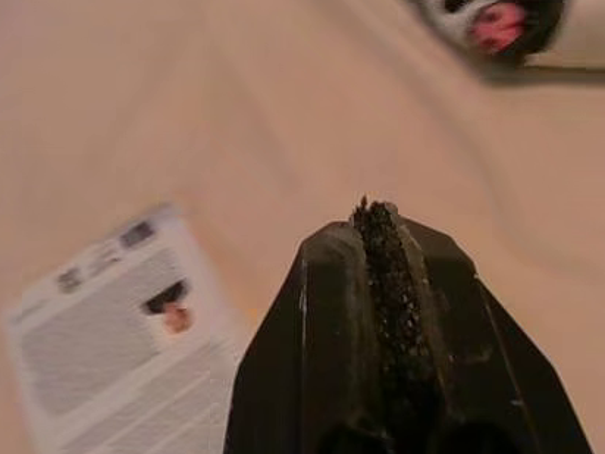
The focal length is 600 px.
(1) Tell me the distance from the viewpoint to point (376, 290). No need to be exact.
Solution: 77 millimetres
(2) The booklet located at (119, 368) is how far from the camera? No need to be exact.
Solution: 334 millimetres
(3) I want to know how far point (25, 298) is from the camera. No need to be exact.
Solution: 365 millimetres
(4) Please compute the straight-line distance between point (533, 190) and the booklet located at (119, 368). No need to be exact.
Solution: 262 millimetres
